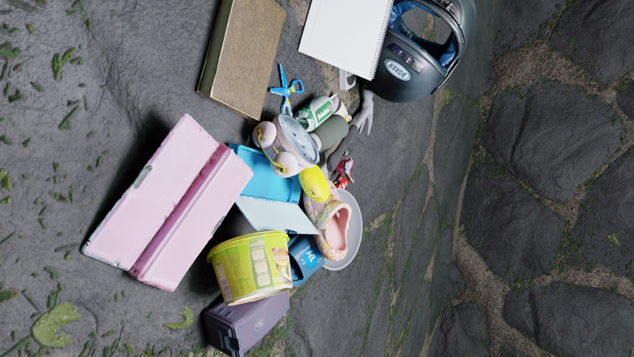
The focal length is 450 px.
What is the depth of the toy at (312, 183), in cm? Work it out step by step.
Edges: (305, 168), (323, 202)
True size parallel to the image plane ≈ 7.9 cm
Apparent size = sqrt((323 - 305)^2 + (202 - 168)^2) = 38 px
Depth = focal length * true size / apparent size = 450 * 7.9 / 38 = 93.6 cm
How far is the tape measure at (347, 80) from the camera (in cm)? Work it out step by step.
Edges: (343, 69), (343, 90)
True size parallel to the image plane ≈ 5.1 cm
Apparent size = 90 - 69 = 21 px
Depth = focal length * true size / apparent size = 450 * 5.1 / 21 = 109.3 cm
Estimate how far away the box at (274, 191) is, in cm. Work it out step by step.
Edges: (229, 144), (315, 234)
True size parallel to the image plane ≈ 24.1 cm
Apparent size = sqrt((315 - 229)^2 + (234 - 144)^2) = 124 px
Depth = focal length * true size / apparent size = 450 * 24.1 / 124 = 87.5 cm
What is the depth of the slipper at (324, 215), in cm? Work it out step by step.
Edges: (305, 192), (329, 260)
True size parallel to the image plane ≈ 15.6 cm
Apparent size = sqrt((329 - 305)^2 + (260 - 192)^2) = 72 px
Depth = focal length * true size / apparent size = 450 * 15.6 / 72 = 97.5 cm
